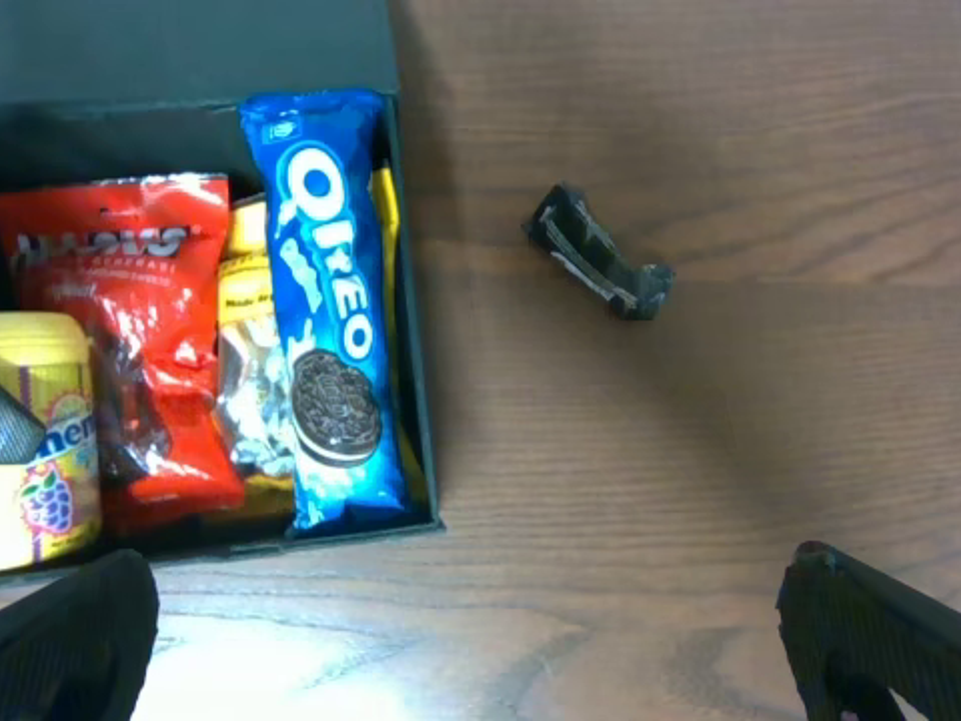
What left-right shift would put the TCP in line with the small blue packet located at column 311, row 131 in centimeters?
Answer: 6.1 cm left.
Tell me how much farther the gripper must advance to line up with the small blue packet located at column 311, row 131. Measure in centimeters.
Answer: 19.7 cm.
In the wrist camera's image, what's the vertical gap between the small blue packet located at column 311, row 131 and the gripper's pointing direction in centimeters?
Answer: 4.6 cm up.
